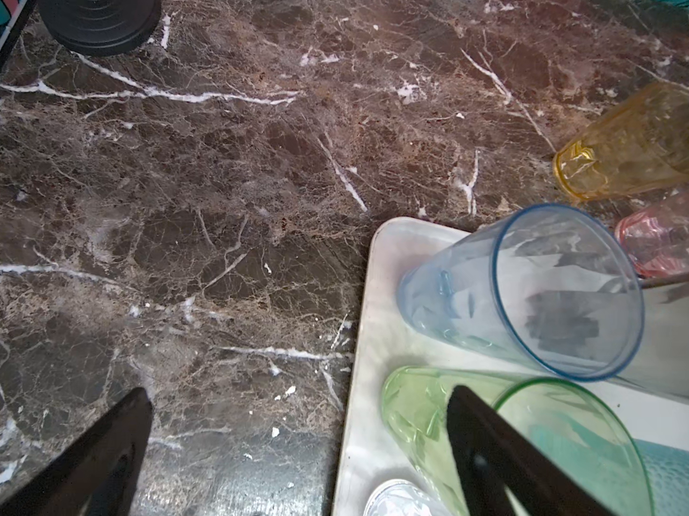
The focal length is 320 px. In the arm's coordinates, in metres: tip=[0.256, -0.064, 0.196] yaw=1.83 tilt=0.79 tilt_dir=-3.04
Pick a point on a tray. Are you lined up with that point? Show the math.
Tray: at (675, 425)
Where the gripper would land, going straight down: (265, 355)
Gap right in the picture ≈ 0.377 m
Gap up in the picture ≈ -0.063 m
Picture right, in the arm's axes = (cos(yaw), sin(yaw)) = (cos(1.83), sin(1.83)) = (-0.256, 0.967)
Picture up, in the arm's axes = (-sin(yaw), cos(yaw)) = (-0.967, -0.256)
Move = gap right · picture right + gap up · picture up = 0.377 · (-0.256, 0.967) + (-0.063) · (-0.967, -0.256) = (-0.036, 0.381) m
New position = tip + move = (0.256, -0.064) + (-0.036, 0.381) = (0.220, 0.317) m
Length of the move = √((-0.036)² + 0.381²) = 0.383 m
Lined up (within 0.02 m)? 0.383 ≥ 0.02, so no
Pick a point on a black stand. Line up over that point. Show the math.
Black stand: at (100, 6)
Where the gripper would land, going straight down: (265, 355)
Gap right in the picture ≈ -0.166 m
Gap up in the picture ≈ 0.301 m
Picture right, in the arm's axes = (cos(yaw), sin(yaw)) = (cos(1.83), sin(1.83)) = (-0.256, 0.967)
Picture up, in the arm's axes = (-sin(yaw), cos(yaw)) = (-0.967, -0.256)
Move = gap right · picture right + gap up · picture up = -0.166 · (-0.256, 0.967) + 0.301 · (-0.967, -0.256) = (-0.249, -0.238) m
New position = tip + move = (0.256, -0.064) + (-0.249, -0.238) = (0.007, -0.302) m
Length of the move = √((-0.249)² + (-0.238)²) = 0.344 m
Lined up before the move (within 0.02 m)? 0.344 ≥ 0.02, so no
